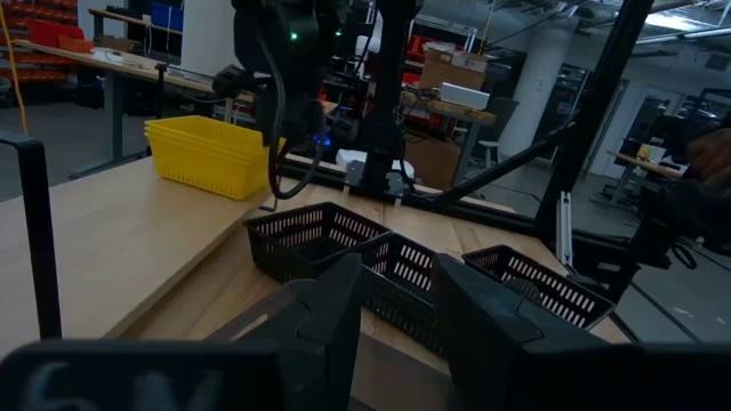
The sideways correction needed to align the end effector with the yellow basket located at (209, 152) is 21.1 cm left.
Looking through the camera, the yellow basket located at (209, 152) is about 46.3 cm away.
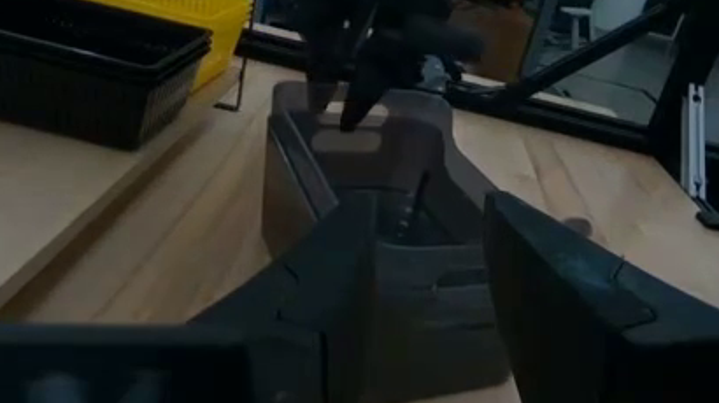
The sideways correction needed to align the end effector with the black basket located at (64, 65) is 20.6 cm left.
Looking through the camera, the black basket located at (64, 65) is about 34.2 cm away.
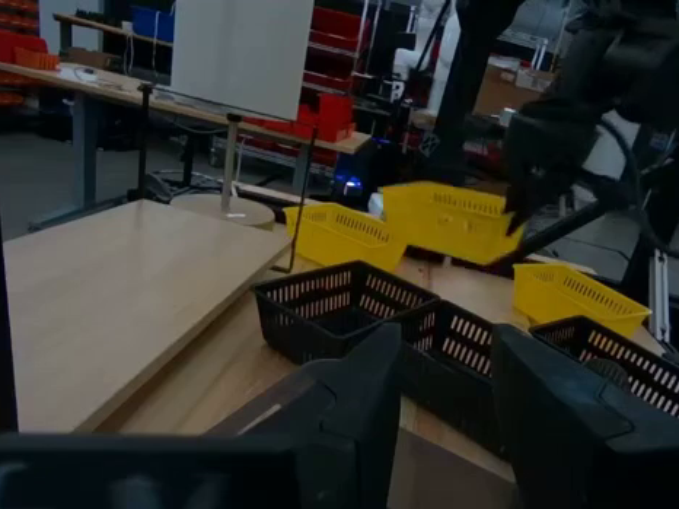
The sideways correction needed to align the end effector with the black basket located at (324, 307) is 10.5 cm left.
Looking through the camera, the black basket located at (324, 307) is about 51.1 cm away.
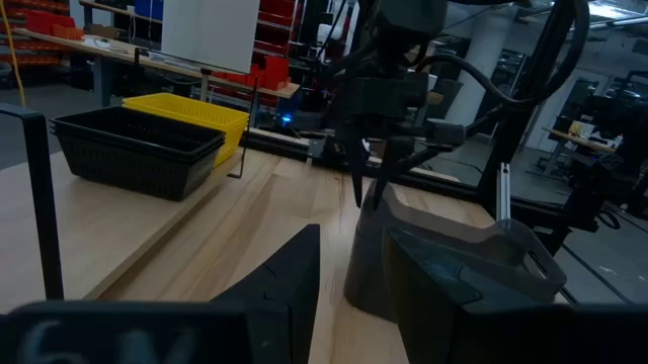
The sideways correction needed to align the end effector with the black basket located at (136, 151) is 21.1 cm left.
Looking through the camera, the black basket located at (136, 151) is about 34.1 cm away.
